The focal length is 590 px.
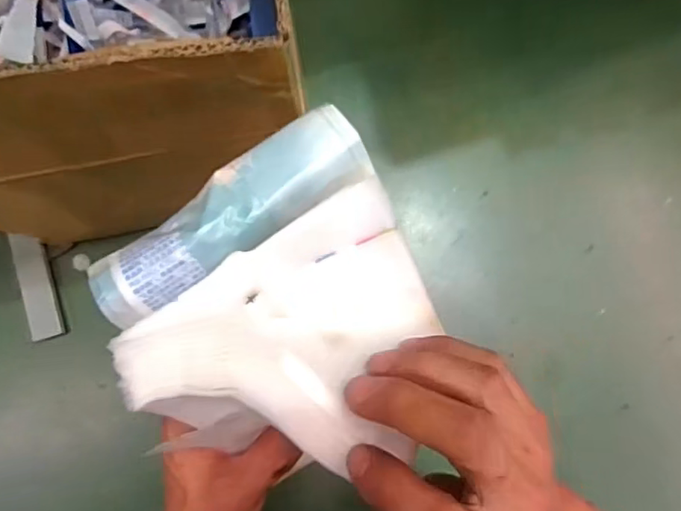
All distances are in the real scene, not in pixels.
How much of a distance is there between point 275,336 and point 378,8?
0.607 m

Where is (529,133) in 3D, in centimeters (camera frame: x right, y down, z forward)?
(23.4, -15.2, 73.5)

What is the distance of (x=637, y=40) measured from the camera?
0.717m

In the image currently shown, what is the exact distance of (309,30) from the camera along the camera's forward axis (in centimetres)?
73.0

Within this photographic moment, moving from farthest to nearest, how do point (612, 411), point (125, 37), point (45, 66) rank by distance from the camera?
point (612, 411) → point (125, 37) → point (45, 66)

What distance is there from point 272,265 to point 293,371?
53 millimetres

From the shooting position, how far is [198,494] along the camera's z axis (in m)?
0.318

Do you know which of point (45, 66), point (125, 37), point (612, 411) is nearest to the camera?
point (45, 66)

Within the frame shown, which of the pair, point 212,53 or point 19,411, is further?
point 19,411

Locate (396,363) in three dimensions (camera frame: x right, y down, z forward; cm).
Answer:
(2.4, 4.5, 24.9)

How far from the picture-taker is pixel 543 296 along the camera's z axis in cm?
70.7

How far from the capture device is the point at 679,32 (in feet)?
2.358

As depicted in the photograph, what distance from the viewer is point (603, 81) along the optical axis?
72.5cm

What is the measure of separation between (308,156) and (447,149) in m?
0.494

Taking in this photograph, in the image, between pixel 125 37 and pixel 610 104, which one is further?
pixel 610 104

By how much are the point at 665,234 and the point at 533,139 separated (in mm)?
192

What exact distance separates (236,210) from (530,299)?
0.528 metres

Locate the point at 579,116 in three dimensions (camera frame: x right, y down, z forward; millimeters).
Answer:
(295, -172, 730)

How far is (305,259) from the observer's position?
272 millimetres

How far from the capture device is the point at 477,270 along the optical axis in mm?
719

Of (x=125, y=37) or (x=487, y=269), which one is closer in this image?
(x=125, y=37)

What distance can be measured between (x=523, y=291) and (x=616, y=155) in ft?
0.657

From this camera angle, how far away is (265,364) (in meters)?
0.242
